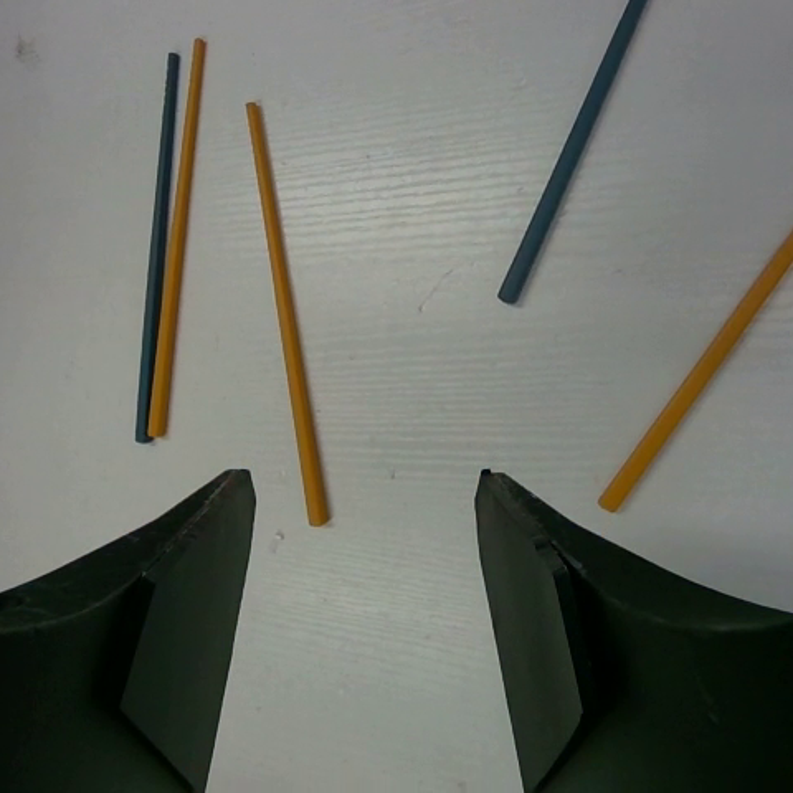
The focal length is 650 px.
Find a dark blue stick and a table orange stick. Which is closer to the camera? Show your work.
Dark blue stick: pixel (603, 81), depth: about 22.1 cm
Table orange stick: pixel (280, 273), depth: about 28.2 cm
Depths: 22.1 < 28.2
Closer to the camera: dark blue stick
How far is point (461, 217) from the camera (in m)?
0.248
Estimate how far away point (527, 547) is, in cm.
9.7
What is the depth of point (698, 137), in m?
0.212
